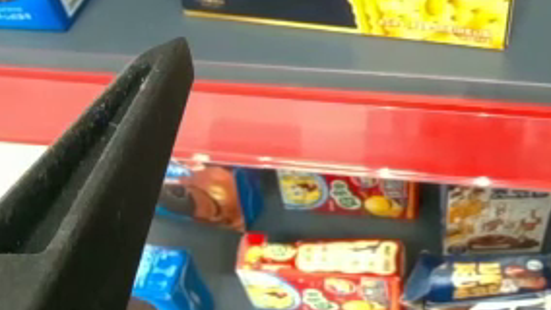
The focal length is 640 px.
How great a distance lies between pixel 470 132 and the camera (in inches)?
9.92

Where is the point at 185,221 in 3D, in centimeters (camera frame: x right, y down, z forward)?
(-8.7, 6.6, 66.9)

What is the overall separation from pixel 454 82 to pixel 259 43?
87mm

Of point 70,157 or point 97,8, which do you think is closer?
point 70,157

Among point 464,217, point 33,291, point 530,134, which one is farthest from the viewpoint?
point 464,217

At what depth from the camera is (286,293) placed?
0.57m

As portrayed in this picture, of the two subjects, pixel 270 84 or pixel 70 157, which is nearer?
pixel 70 157

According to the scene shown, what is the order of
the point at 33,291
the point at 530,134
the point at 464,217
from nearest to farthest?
the point at 33,291 < the point at 530,134 < the point at 464,217

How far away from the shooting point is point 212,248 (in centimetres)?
64.5

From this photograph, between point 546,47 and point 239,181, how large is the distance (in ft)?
1.31

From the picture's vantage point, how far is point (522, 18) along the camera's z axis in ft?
0.88

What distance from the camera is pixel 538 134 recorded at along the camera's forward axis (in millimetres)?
244

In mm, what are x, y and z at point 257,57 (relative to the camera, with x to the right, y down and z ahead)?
(-7, -42, 276)

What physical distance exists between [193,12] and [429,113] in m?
0.12

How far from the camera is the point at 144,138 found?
4.26 inches

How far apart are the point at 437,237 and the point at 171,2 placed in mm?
397

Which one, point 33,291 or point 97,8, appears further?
point 97,8

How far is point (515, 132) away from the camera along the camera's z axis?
0.809 feet

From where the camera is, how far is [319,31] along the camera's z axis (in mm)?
278

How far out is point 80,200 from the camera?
0.300 ft

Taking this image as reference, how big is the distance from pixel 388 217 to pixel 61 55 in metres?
0.41

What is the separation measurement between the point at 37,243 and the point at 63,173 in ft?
0.04

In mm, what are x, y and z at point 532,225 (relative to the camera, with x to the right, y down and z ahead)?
(232, 66, 555)
